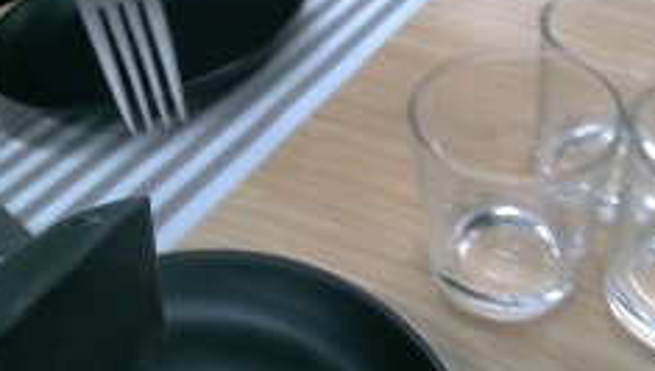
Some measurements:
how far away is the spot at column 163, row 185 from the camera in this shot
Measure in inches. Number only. 13.0
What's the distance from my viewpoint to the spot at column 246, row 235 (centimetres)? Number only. 29.5
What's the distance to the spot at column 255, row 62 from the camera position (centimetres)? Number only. 36.2
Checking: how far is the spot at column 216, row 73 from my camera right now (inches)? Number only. 13.7
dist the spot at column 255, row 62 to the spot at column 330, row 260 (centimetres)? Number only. 14.4
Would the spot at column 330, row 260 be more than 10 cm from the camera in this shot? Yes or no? Yes.
